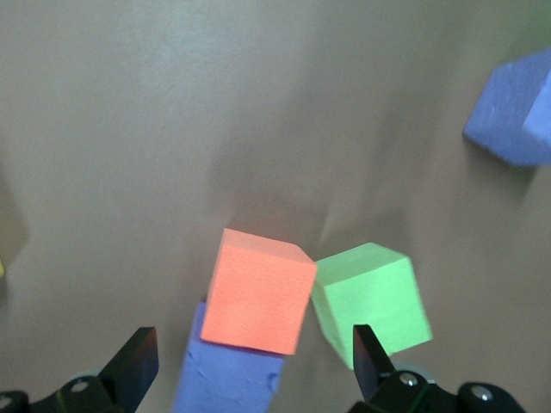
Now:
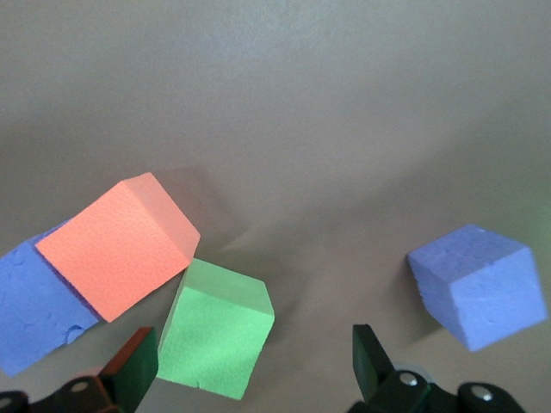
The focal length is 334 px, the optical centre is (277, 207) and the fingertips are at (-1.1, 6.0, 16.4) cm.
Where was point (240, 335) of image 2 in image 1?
[393, 290]
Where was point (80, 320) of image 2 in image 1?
[270, 368]
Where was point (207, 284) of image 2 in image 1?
[336, 273]
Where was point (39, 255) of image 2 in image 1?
[208, 343]
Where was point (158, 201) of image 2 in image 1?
[252, 242]
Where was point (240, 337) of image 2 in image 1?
[394, 292]
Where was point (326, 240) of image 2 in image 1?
[392, 173]
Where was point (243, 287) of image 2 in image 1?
[362, 256]
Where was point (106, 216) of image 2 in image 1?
[232, 279]
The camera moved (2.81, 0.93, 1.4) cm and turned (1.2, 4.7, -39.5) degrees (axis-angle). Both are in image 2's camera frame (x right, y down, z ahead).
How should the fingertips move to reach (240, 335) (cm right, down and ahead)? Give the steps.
Same point in image 1: (393, 290)
Lens distortion: small
With the camera's turn undone = (393, 290) rotated by (-1.2, -4.7, 39.5) degrees = (286, 341)
Parallax in x = 286 - 240 = 46 px
Pixels from centre = 286 - 277 = 9 px
Depth = (focal length * move right - pixels from centre * move ahead) / parallax = (334 * 2.81 - 9 * 1.4) / 46 = (938.54 - 12.6) / 46 = 925.94 / 46 = 20.1 cm
Right of the camera = (x - centre x) * depth / focal length = (240 - 277) * 20.1 / 334 = -2.2 cm
Down from the camera = (y - centre y) * depth / focal length = (335 - 207) * 20.1 / 334 = 7.7 cm
Offset = (right, down, depth) - fingertips = (-2.2, 7.7, 20.1) - (-1.1, 6.0, 16.4) = (-1.1, 1.7, 3.7) cm
Would the fingertips close on that exact spot? no
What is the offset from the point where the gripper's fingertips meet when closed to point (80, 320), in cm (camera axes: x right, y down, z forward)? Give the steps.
Same point in image 1: (270, 368)
Lens distortion: small
With the camera's turn undone = (270, 368) rotated by (-1.2, -4.7, 39.5) degrees = (138, 327)
Parallax in x = 138 - 80 = 58 px
Pixels from centre = 138 - 277 = -139 px
Depth = (focal length * move right - pixels from centre * move ahead) / parallax = (334 * 2.81 - (-139) * 1.4) / 58 = (938.54 - (-194.6)) / 58 = 1133.14 / 58 = 19.5 cm
Right of the camera = (x - centre x) * depth / focal length = (80 - 277) * 19.5 / 334 = -11.5 cm
Down from the camera = (y - centre y) * depth / focal length = (320 - 207) * 19.5 / 334 = 6.6 cm
Offset = (right, down, depth) - fingertips = (-11.5, 6.6, 19.5) - (-1.1, 6.0, 16.4) = (-10.4, 0.6, 3.1) cm
Would the fingertips close on that exact spot? no
